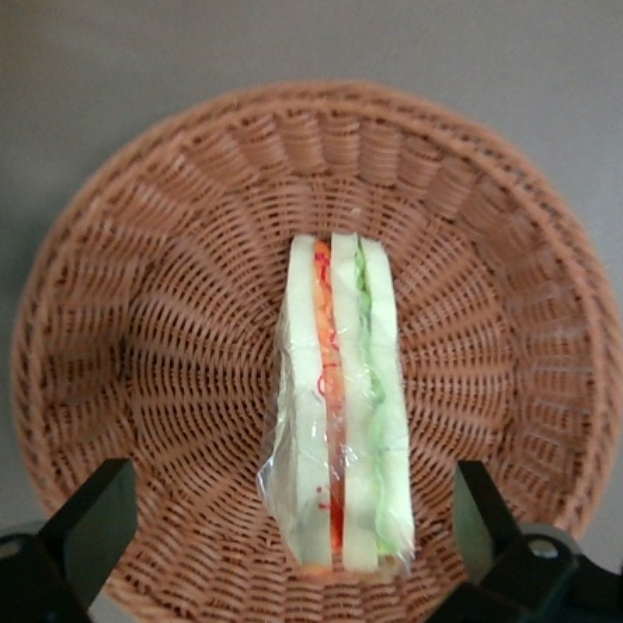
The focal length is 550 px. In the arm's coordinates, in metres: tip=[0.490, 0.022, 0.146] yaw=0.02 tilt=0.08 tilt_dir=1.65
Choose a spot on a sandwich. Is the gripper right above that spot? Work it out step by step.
Sandwich: at (338, 399)
Spot straight below the gripper: (308, 415)
Error right in the image ≈ 0.012 m
Error up in the image ≈ 0.004 m
Image right, in the arm's axes = (cos(yaw), sin(yaw)) = (cos(0.02), sin(0.02)) = (1.000, 0.020)
Image up, in the arm's axes = (-sin(yaw), cos(yaw)) = (-0.020, 1.000)
Move = error right × image right + error up × image up = 0.012 × (1.000, 0.020) + 0.004 × (-0.020, 1.000) = (0.012, 0.004) m
New position = tip + move = (0.490, 0.022) + (0.012, 0.004) = (0.502, 0.026) m
Length of the move = √(0.012² + 0.004²) = 0.013 m
Lined up (within 0.02 m)? 0.013 < 0.02, so yes
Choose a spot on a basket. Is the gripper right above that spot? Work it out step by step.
Basket: at (153, 300)
Spot straight below the gripper: (308, 415)
Error right in the image ≈ -0.088 m
Error up in the image ≈ 0.039 m
Image right, in the arm's axes = (cos(yaw), sin(yaw)) = (cos(0.02), sin(0.02)) = (1.000, 0.020)
Image up, in the arm's axes = (-sin(yaw), cos(yaw)) = (-0.020, 1.000)
Move = error right × image right + error up × image up = -0.088 × (1.000, 0.020) + 0.039 × (-0.020, 1.000) = (-0.089, 0.037) m
New position = tip + move = (0.490, 0.022) + (-0.089, 0.037) = (0.401, 0.059) m
Length of the move = √((-0.089)² + 0.037²) = 0.096 m
Lined up (within 0.02 m)? 0.096 ≥ 0.02, so no
